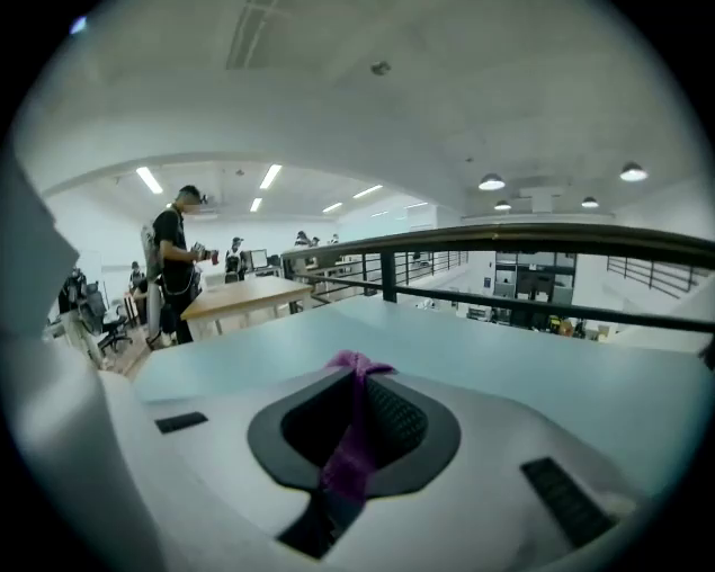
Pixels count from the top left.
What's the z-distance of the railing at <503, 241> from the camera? 386 mm.
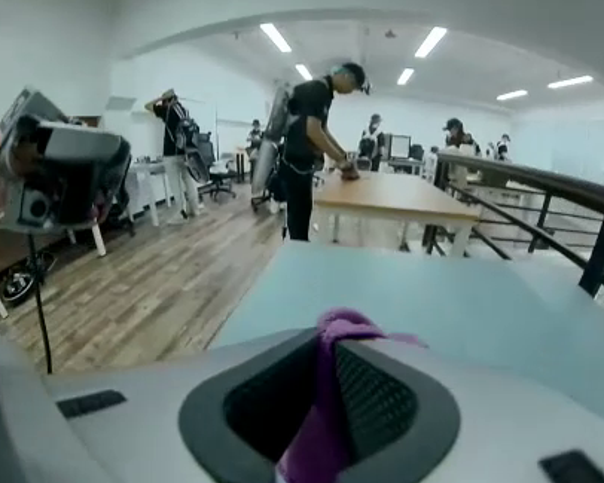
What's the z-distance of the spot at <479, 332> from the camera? 301 mm.
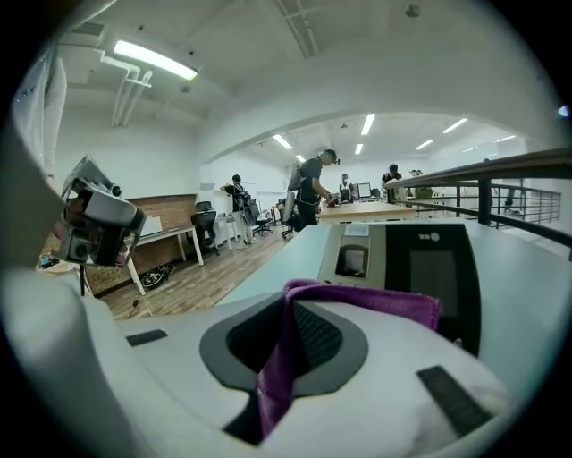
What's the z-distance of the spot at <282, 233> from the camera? 3827 mm.
